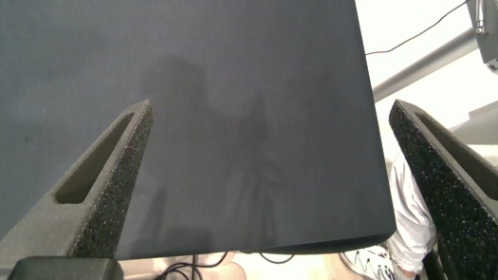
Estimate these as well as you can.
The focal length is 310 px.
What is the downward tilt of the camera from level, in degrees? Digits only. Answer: 70
